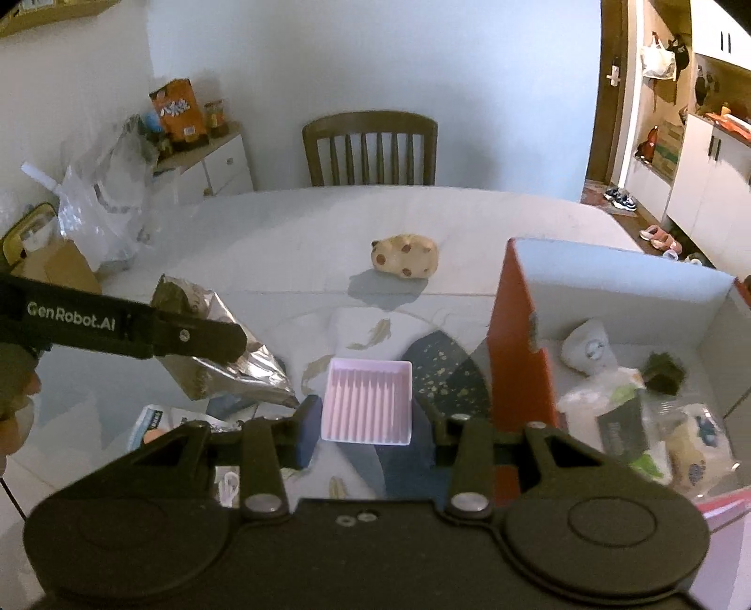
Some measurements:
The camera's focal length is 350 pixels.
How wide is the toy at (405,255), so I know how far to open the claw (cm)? 4.6 cm
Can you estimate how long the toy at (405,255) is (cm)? 7.2 cm
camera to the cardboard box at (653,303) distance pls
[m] 0.252 m
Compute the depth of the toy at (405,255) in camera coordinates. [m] 0.362 m
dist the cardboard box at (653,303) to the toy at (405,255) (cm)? 26.4 cm
